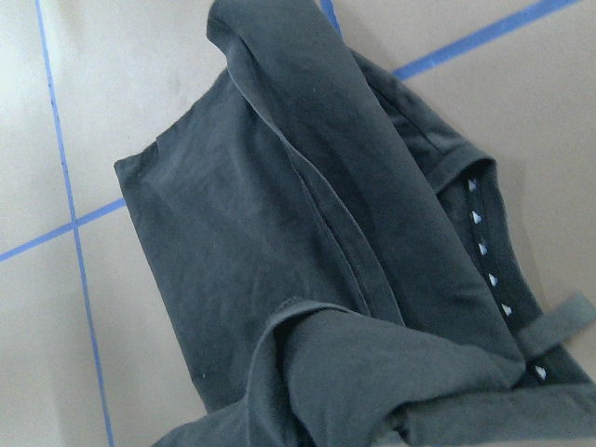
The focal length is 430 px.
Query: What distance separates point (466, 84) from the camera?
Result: around 283 millimetres
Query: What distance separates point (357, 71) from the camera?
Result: around 300 millimetres
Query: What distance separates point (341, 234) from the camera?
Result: around 313 millimetres
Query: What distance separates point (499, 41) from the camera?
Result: around 272 millimetres
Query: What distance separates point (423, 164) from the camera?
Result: around 296 millimetres
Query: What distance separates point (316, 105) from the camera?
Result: around 312 millimetres
